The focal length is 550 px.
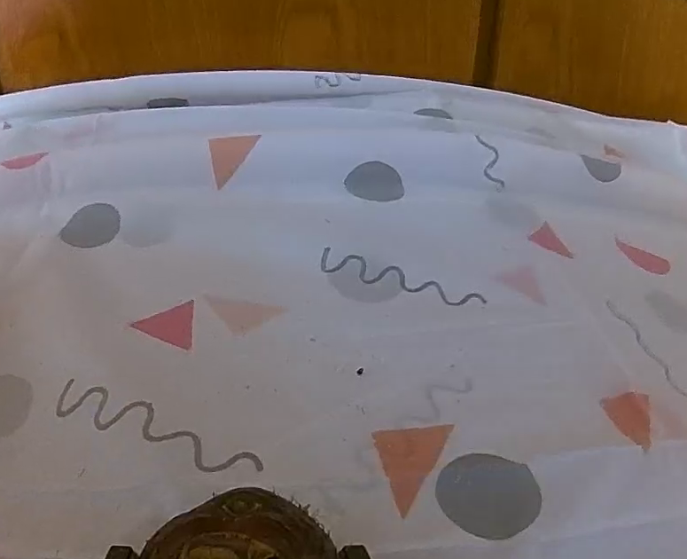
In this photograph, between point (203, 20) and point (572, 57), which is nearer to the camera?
point (203, 20)

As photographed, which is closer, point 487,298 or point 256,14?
point 487,298

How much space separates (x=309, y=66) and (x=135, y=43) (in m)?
0.130

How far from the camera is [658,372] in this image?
19.1cm

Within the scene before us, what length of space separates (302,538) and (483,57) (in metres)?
0.406

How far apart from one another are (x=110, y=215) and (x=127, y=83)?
17.8 centimetres

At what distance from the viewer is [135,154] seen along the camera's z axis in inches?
9.96

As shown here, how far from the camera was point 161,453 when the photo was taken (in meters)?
0.135

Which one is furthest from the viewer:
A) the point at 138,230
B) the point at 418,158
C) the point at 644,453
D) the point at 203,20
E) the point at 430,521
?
the point at 203,20

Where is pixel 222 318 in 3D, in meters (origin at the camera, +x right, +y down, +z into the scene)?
(-0.042, 0.013, 0.187)

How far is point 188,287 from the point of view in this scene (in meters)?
0.200

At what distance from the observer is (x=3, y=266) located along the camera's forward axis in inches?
8.07

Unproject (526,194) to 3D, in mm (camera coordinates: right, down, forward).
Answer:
(99, -49, 282)

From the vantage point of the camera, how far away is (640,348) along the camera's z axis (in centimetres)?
20.1

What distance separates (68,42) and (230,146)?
0.699ft

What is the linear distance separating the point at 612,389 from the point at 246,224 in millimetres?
164

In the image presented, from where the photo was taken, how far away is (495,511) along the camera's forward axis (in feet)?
0.432

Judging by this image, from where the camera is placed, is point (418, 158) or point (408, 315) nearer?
point (408, 315)

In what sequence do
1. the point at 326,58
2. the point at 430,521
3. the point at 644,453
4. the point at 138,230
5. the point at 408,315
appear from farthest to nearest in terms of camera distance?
the point at 326,58 > the point at 138,230 > the point at 408,315 > the point at 644,453 > the point at 430,521

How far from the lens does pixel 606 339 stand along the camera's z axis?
20.3cm

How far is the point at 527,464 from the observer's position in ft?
0.479

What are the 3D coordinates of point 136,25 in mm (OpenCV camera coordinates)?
(-139, -199, 358)

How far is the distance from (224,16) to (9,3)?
16.6 cm
